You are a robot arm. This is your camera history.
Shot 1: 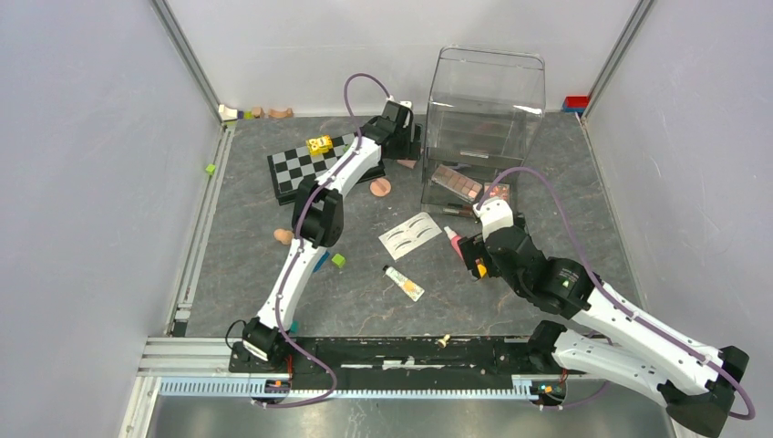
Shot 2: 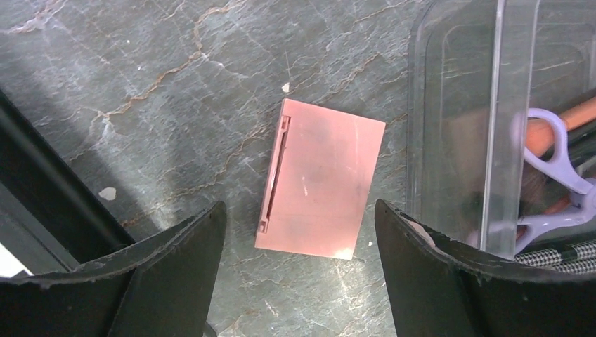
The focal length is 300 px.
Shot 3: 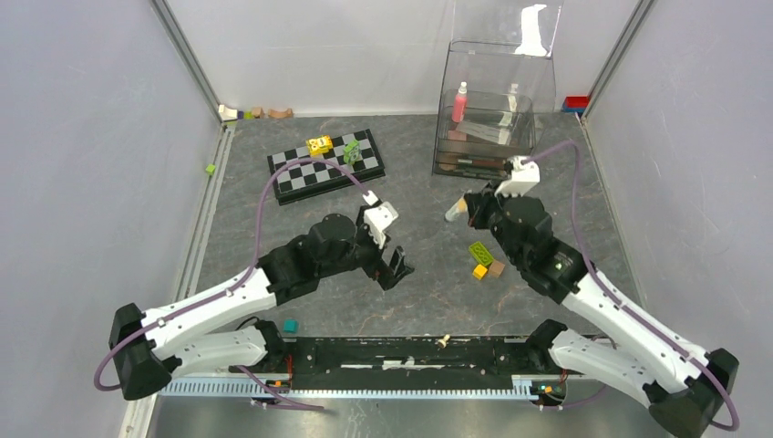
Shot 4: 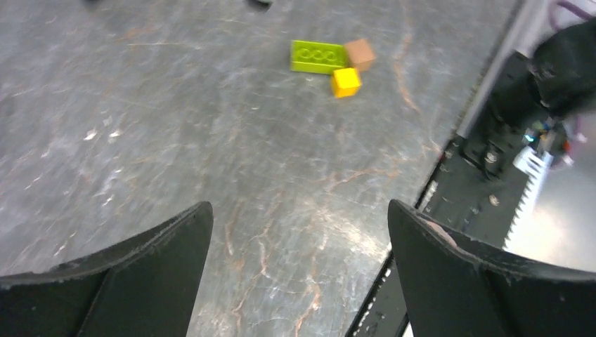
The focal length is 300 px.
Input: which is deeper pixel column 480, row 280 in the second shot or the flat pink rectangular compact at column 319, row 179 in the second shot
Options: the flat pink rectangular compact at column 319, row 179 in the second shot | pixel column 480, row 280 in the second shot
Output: the flat pink rectangular compact at column 319, row 179 in the second shot
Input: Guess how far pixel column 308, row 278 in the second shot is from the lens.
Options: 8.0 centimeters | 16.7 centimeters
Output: 16.7 centimeters
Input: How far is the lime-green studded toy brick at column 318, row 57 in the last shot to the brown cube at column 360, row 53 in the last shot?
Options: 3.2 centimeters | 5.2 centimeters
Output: 5.2 centimeters
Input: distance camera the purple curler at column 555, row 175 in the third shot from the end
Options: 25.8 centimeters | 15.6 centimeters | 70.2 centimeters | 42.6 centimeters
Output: 15.6 centimeters
